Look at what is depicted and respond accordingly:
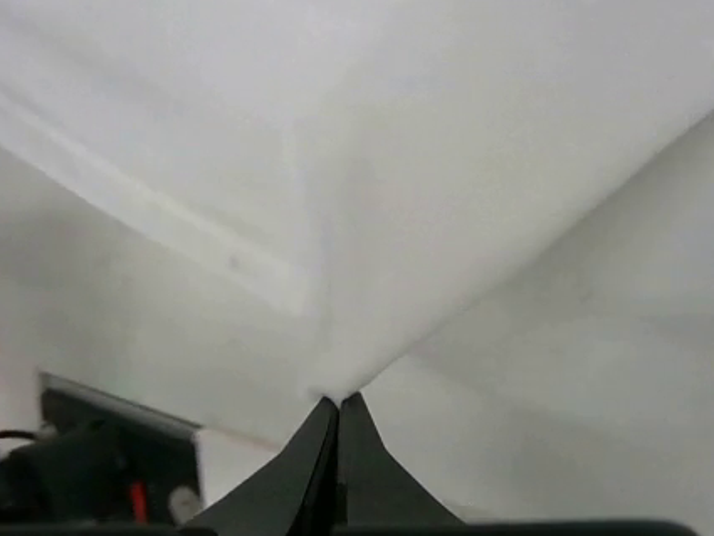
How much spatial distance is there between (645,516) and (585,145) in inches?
4.90

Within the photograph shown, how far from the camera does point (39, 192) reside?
17.87 inches

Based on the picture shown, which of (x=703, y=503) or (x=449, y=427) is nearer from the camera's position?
(x=703, y=503)

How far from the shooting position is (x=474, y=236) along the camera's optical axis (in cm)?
23.8

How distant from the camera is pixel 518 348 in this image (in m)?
0.237

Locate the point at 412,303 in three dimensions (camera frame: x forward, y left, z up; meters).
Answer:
(0.258, -0.022, -0.014)

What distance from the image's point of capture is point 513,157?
226mm

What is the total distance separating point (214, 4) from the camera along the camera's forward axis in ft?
0.944

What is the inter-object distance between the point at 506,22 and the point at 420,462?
0.170 m

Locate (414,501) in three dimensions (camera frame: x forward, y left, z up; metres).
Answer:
(0.084, -0.007, -0.030)

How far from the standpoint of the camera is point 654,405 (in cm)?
20.8

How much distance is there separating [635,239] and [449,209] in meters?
0.065

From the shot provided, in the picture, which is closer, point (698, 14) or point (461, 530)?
point (461, 530)

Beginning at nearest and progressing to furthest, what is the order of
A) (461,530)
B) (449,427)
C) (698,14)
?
(461,530), (698,14), (449,427)

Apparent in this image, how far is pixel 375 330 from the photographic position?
270mm

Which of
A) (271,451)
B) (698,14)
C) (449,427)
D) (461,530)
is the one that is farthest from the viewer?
(271,451)

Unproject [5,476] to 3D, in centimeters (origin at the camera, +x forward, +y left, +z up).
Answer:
(35.8, 19.6, -11.6)

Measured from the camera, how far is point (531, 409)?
23.7 cm

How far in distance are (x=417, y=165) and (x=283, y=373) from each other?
0.128 meters

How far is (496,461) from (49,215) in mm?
347

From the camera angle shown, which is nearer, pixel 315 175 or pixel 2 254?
pixel 315 175

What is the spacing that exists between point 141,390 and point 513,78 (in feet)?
0.956

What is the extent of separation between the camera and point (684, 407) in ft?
0.664
